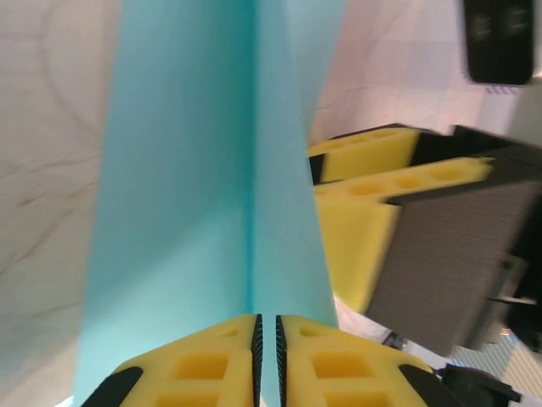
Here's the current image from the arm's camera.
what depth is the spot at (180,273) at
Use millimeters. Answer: Looks like 114 mm.
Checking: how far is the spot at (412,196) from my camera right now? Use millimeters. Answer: I'd say 87 mm.
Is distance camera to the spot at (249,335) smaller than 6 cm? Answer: Nope
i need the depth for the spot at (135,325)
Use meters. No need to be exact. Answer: Roughly 0.10 m from the viewpoint.
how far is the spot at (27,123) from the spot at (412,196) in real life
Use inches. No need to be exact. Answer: Best guess: 4 in.
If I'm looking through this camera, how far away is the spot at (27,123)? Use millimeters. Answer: Estimated at 68 mm.
